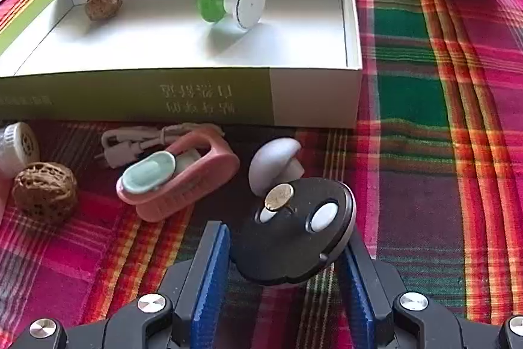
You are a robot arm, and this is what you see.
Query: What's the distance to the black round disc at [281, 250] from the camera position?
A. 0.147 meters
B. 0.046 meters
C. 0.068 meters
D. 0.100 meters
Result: D.
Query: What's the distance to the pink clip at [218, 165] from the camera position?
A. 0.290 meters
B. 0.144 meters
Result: B.
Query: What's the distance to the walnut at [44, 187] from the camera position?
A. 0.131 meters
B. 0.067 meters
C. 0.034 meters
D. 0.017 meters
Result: A.
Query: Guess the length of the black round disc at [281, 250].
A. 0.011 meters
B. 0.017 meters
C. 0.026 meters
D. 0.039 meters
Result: D.
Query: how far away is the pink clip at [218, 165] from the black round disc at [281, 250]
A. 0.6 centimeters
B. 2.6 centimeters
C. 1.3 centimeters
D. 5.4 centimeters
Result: D.
